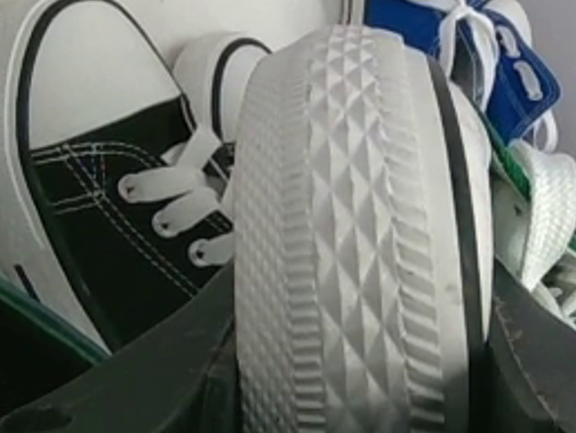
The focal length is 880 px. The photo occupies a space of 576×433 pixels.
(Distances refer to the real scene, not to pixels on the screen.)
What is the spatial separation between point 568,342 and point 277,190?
1.50 inches

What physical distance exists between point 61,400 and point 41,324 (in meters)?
0.133

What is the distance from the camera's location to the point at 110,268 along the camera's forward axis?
0.304m

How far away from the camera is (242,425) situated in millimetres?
103

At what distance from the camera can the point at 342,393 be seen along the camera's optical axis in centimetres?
9.6

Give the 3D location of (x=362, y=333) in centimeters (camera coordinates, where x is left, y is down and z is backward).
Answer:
(-0.8, 1.3, -9.7)

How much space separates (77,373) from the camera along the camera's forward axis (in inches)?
3.58

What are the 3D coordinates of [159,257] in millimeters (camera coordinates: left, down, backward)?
(44, 14, -308)

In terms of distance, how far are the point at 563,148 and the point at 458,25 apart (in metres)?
0.278

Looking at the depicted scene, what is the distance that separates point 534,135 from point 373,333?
0.485 metres

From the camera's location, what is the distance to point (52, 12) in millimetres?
306

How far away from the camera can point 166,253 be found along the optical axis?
0.308 meters

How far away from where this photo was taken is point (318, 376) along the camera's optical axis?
0.317ft

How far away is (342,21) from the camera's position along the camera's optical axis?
0.521 meters

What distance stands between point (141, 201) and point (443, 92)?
20.3 cm

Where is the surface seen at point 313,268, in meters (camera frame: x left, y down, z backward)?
(-0.003, 0.006, -0.099)

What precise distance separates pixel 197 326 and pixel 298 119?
0.092 feet

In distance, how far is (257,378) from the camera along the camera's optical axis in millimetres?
101
